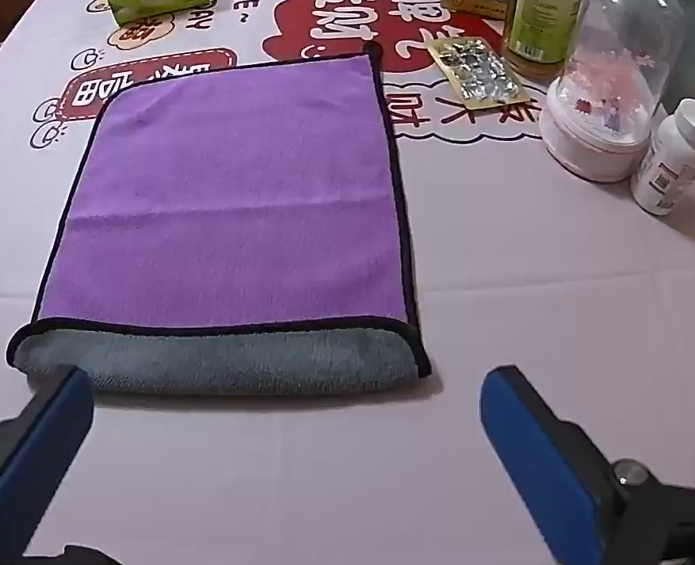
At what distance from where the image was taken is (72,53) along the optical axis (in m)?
0.510

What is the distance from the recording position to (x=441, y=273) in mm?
356

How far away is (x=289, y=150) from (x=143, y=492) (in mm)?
298

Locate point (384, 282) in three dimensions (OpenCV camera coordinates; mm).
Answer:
(27, 0, 348)

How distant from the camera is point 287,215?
14.84 inches

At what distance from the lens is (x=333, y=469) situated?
0.293 meters

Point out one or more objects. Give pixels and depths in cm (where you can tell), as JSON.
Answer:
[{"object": "small white pill bottle", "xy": [673, 158], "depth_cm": 32.1}, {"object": "clear dome", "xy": [613, 74]}]

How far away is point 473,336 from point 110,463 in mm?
267

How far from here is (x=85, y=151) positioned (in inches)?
16.47

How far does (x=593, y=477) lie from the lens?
7.6 cm

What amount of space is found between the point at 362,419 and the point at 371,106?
0.281 meters

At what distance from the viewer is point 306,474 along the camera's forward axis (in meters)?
0.291

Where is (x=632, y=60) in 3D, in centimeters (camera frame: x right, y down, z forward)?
(23.7, -16.8, 31.2)

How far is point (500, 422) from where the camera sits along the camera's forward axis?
110 mm

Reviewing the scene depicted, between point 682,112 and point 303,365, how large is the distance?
1.140ft

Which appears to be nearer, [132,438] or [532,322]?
[132,438]

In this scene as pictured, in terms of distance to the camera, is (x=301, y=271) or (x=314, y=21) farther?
(x=314, y=21)

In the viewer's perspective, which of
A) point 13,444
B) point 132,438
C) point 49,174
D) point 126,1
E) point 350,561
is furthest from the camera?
point 126,1
